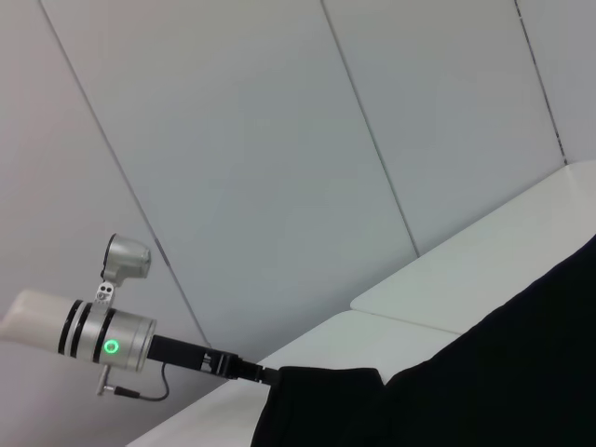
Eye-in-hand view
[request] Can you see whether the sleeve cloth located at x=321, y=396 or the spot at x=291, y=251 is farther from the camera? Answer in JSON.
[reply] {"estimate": "spot at x=291, y=251"}
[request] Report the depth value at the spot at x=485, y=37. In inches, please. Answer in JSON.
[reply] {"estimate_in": 40.7}
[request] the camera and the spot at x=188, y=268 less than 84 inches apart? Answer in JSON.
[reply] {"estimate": true}
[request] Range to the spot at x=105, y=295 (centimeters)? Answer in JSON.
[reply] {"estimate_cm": 58.6}
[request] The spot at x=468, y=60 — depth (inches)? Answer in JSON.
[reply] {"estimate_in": 40.3}
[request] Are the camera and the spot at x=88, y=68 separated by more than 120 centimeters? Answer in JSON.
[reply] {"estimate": false}
